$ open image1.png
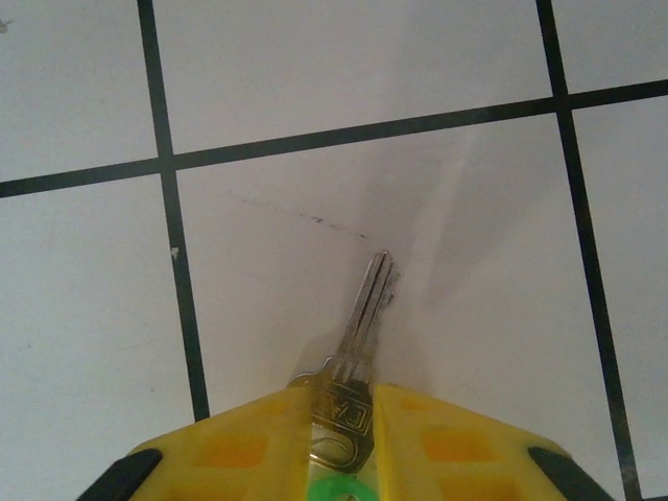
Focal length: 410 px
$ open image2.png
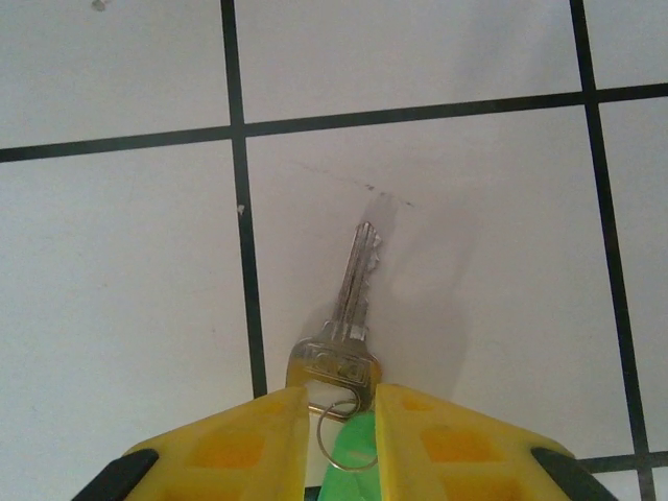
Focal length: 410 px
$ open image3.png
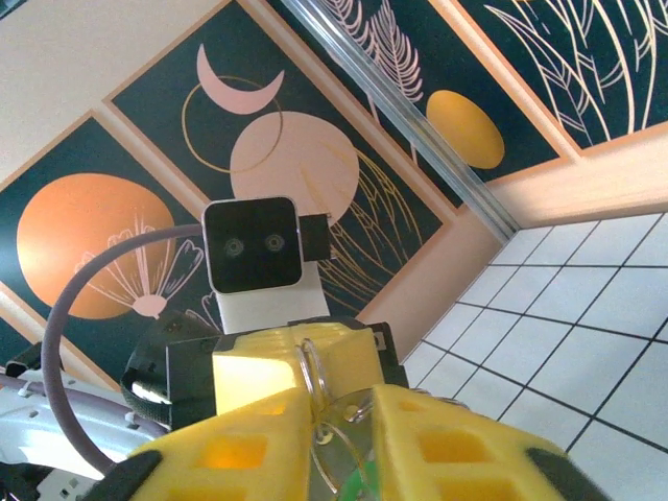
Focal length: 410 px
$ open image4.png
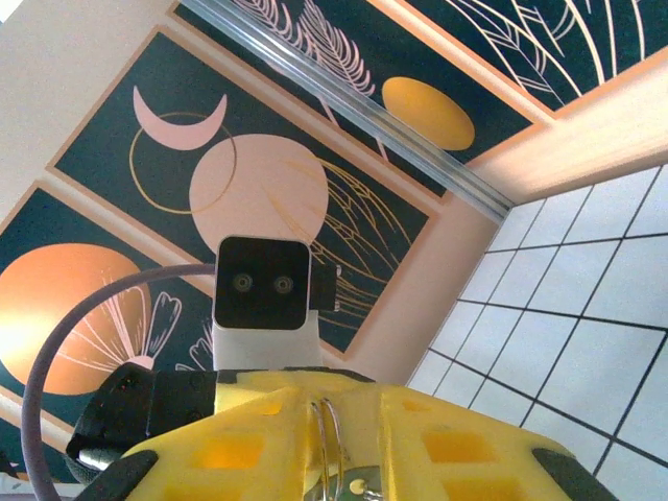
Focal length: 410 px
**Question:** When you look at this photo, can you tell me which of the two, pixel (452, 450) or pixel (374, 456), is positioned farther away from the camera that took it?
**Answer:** Pixel (374, 456)

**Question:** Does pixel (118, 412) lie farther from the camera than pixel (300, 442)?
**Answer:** Yep

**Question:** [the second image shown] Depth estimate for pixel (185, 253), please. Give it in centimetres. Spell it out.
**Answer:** Eleven centimetres

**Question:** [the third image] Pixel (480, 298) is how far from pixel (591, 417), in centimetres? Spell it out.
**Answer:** Thirty-six centimetres

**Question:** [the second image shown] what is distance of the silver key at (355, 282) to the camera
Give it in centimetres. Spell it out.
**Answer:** Eleven centimetres

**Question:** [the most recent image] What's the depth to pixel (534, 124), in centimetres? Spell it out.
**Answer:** Fifty-six centimetres

